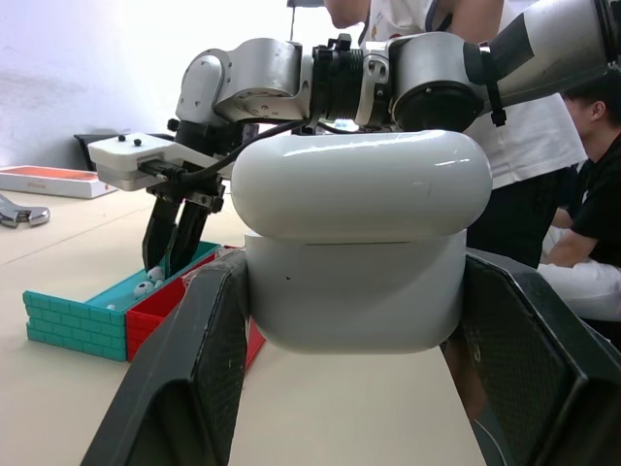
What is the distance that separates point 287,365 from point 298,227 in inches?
7.87

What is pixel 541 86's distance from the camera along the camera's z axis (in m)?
0.279

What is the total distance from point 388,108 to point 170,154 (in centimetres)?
17.4

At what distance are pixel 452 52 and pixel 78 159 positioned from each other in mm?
1025

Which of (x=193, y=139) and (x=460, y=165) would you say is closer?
(x=460, y=165)

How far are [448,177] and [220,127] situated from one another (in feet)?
0.917

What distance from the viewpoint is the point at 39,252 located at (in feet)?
1.324

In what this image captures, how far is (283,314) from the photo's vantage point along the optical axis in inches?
3.50

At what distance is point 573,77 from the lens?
0.876ft

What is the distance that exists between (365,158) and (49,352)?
0.264 meters

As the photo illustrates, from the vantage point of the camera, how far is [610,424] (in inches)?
2.23

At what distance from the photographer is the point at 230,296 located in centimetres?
8.1

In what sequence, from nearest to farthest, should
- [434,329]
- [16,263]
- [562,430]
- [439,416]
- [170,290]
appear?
[562,430] < [434,329] < [439,416] < [170,290] < [16,263]

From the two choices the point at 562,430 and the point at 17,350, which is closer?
the point at 562,430

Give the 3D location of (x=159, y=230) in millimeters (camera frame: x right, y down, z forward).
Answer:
(-125, -6, 325)

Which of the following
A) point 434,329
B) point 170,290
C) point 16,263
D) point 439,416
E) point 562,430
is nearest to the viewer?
point 562,430

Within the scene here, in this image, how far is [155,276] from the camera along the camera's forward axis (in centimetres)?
32.3

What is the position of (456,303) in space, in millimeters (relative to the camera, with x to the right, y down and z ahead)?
(34, 15, 87)

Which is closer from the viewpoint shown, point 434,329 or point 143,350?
point 143,350

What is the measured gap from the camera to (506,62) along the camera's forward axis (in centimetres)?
28.1

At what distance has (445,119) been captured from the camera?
29.6cm

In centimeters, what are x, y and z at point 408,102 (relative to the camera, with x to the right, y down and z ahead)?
(7.7, -10.3, 29.2)

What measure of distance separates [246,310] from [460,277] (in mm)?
50
